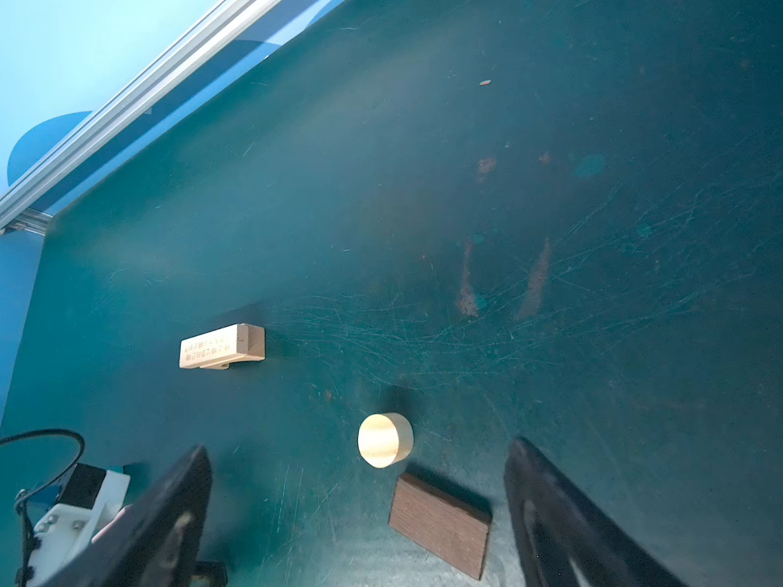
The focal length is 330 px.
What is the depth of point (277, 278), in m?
0.35
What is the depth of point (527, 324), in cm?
22.6
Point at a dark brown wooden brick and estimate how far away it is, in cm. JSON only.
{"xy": [442, 523], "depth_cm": 20.6}
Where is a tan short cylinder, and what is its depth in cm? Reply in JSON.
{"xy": [387, 439], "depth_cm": 22.1}
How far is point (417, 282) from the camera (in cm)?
27.3
